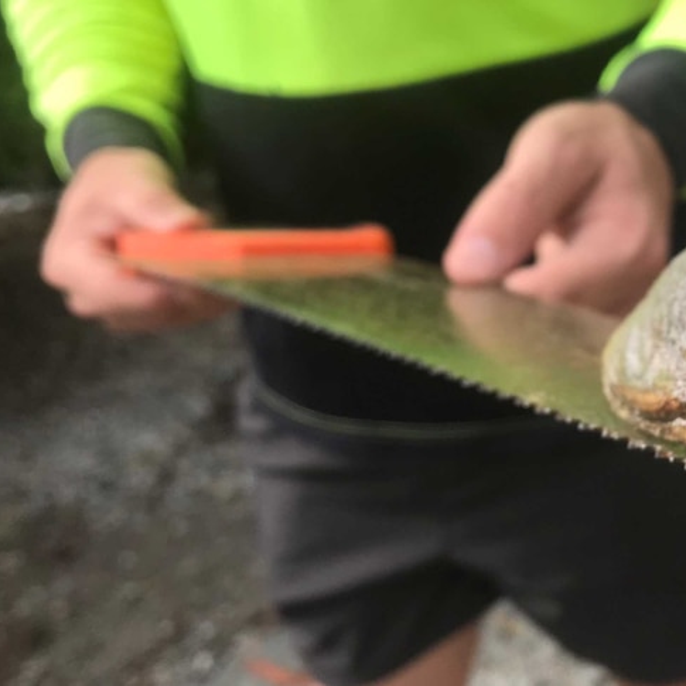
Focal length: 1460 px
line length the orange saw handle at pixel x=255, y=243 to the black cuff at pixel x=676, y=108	21.8 cm.
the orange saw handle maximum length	13.8 cm.
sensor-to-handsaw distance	64.3 cm.
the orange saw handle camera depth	72.0 cm.
